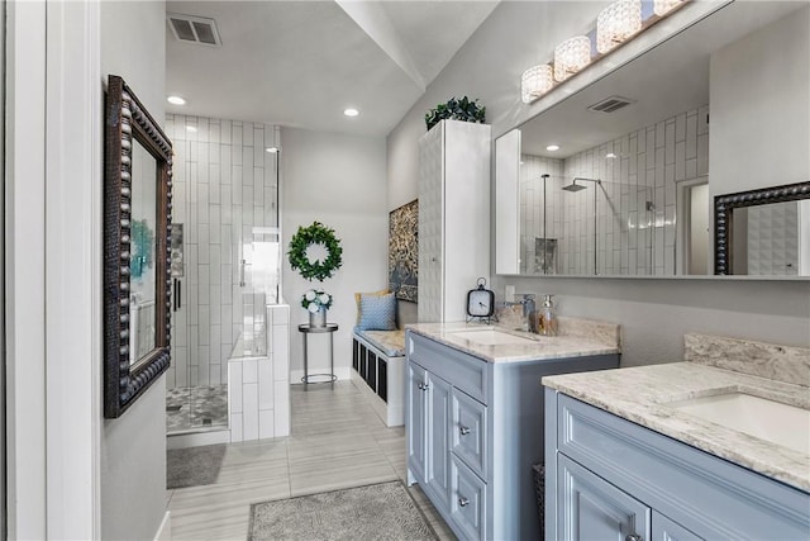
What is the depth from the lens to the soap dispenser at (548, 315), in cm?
202.7
